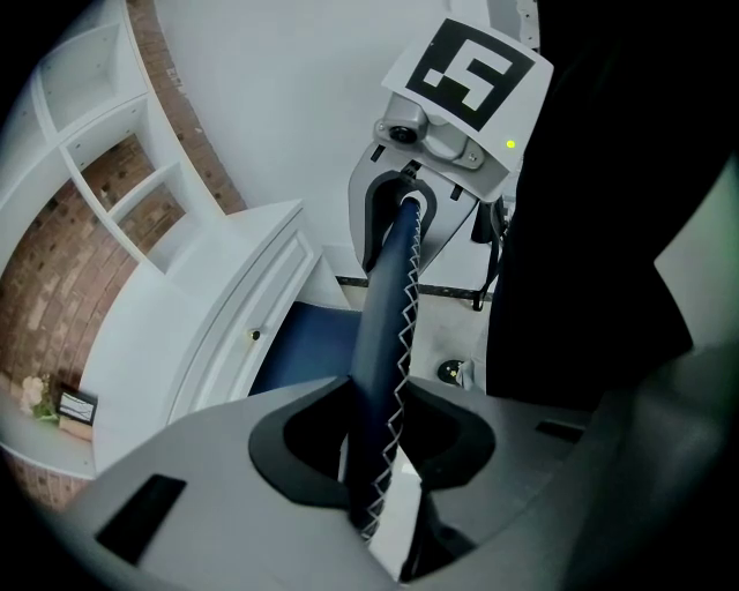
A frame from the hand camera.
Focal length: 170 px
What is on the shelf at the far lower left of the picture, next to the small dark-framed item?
Pale flowers with green leaves

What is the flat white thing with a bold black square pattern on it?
It is a fiducial marker, a printed tag that a camera can track.

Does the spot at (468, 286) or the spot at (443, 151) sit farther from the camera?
The spot at (468, 286)

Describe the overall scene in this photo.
A wide-angle camera looks down past a grey gripper with black-lined openings, which surrounds a dark blue item edged with zigzag stitching. To the left is white furniture with open shelves against a brick-patterned backing, and a large black shape fills much of the right side. A pale wall and a light floor are visible behind.

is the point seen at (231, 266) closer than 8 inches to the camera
No

